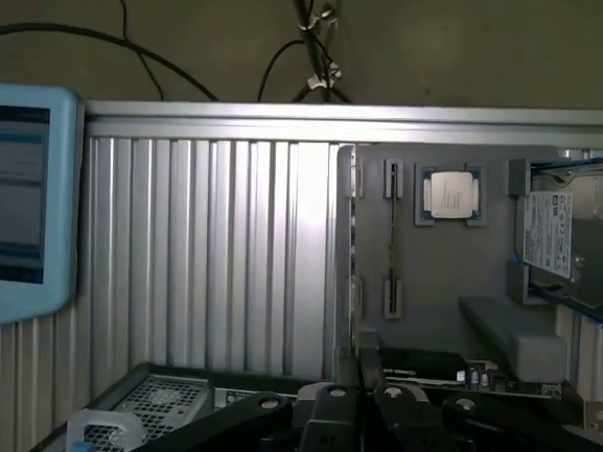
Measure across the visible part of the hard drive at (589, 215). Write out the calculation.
Physical size ≈ 10.5 cm
Endpoints: (589, 160), (589, 316)
Size in pixels = 316 - 160 = 156 px
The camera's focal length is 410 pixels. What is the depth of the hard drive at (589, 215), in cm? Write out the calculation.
Distance from the camera = focal length · physical size / size in pixels = 410 · 10.5 / 156 = 27.6 cm
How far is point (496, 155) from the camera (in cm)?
38.6
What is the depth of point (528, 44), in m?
1.196
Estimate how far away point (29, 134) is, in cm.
37.7
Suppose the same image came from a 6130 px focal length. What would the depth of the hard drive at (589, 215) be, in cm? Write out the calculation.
Distance from the camera = focal length · physical size / size in pixels = 6130 · 10.5 / 156 = 412.6 cm
